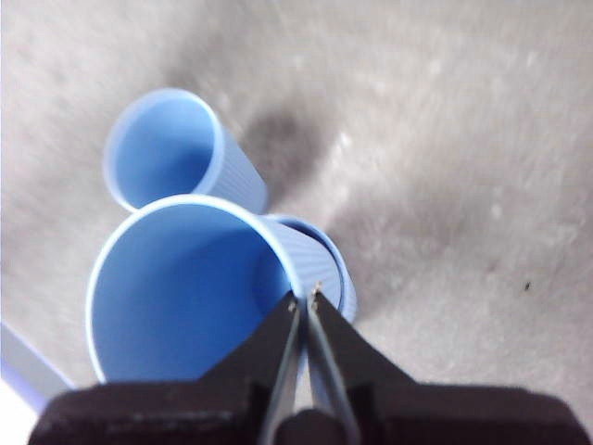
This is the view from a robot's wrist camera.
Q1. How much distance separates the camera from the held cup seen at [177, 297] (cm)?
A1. About 19.0cm.

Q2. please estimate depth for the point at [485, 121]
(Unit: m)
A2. 0.320m.

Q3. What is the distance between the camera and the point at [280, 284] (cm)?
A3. Depth: 25.2cm.

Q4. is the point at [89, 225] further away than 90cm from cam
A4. No

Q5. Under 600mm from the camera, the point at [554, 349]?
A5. Yes

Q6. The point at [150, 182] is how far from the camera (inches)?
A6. Around 11.9in.

